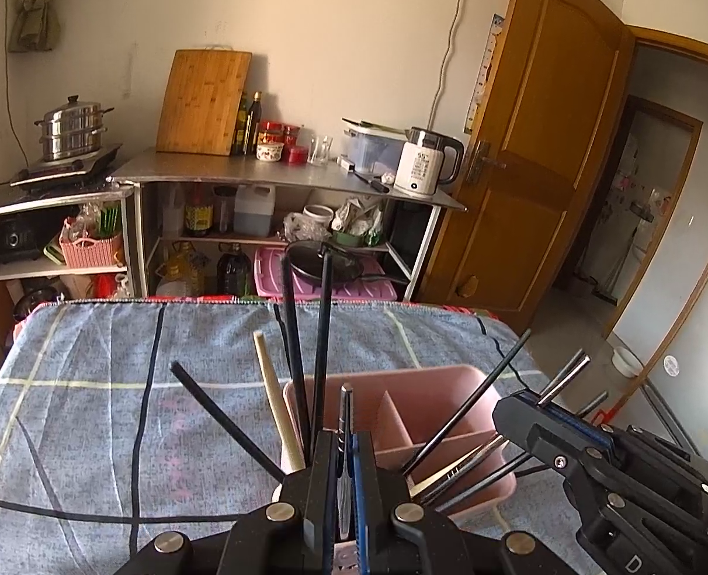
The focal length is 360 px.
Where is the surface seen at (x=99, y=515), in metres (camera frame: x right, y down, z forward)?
(-0.211, 0.176, 0.193)

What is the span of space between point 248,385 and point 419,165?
3.288 feet

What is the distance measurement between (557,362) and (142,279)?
217.9cm

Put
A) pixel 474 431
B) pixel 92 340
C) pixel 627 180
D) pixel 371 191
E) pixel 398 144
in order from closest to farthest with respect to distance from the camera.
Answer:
pixel 474 431
pixel 92 340
pixel 371 191
pixel 398 144
pixel 627 180

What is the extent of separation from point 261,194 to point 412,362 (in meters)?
1.109

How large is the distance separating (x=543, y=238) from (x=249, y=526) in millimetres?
1826

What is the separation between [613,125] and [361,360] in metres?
1.800

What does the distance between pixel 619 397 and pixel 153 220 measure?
264.8 centimetres

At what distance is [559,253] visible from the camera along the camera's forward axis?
5.468 ft

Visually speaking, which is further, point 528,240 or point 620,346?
point 620,346

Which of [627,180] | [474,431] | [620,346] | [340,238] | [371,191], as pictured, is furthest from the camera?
[627,180]

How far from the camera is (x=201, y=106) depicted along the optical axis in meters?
1.177

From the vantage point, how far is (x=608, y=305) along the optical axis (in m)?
3.115

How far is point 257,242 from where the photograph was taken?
143.5 centimetres

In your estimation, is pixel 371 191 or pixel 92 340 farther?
pixel 371 191

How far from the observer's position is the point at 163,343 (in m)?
0.385

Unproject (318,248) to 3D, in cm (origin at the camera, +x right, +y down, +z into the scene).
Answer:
(-13.7, -15.3, 138.0)

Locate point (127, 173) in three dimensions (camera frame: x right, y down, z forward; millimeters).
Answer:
(-685, -382, 914)

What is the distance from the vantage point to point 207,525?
220 millimetres

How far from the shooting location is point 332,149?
1.473 m

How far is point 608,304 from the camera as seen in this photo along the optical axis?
3176 millimetres

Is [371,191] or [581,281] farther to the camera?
[581,281]

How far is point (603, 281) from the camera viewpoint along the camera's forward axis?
10.536ft
